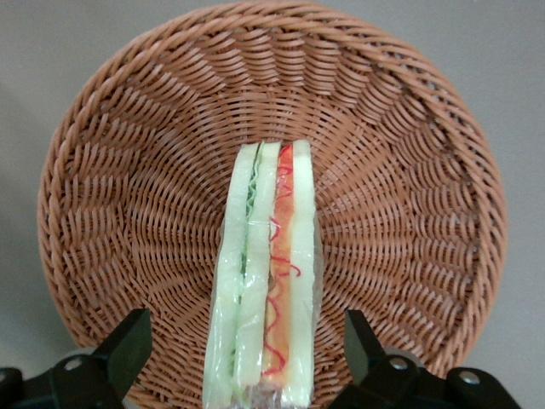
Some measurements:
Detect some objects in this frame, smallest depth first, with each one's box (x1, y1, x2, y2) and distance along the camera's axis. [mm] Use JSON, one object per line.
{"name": "wrapped sandwich", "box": [203, 141, 322, 409], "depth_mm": 160}
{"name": "brown wicker basket", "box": [38, 2, 506, 408], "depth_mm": 248}

